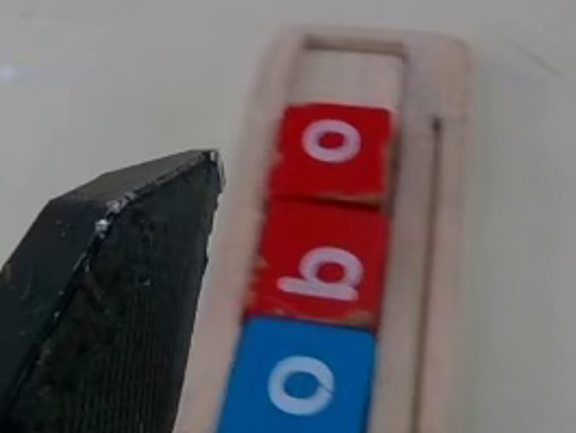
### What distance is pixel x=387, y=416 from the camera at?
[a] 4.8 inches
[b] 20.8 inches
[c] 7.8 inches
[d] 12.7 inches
c

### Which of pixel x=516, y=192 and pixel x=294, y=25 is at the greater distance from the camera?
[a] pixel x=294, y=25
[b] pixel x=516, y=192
a

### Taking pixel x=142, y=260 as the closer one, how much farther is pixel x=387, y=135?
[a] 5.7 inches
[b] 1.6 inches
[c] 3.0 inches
a

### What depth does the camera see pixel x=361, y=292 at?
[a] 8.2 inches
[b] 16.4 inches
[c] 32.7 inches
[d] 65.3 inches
a

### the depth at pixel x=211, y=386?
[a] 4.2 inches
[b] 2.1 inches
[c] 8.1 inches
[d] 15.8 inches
c

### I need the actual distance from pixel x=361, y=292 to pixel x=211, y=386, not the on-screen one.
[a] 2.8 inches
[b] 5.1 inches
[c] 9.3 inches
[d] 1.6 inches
d

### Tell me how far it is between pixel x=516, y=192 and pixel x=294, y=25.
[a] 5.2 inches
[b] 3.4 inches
b

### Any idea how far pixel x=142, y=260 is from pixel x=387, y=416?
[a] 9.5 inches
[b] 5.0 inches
b

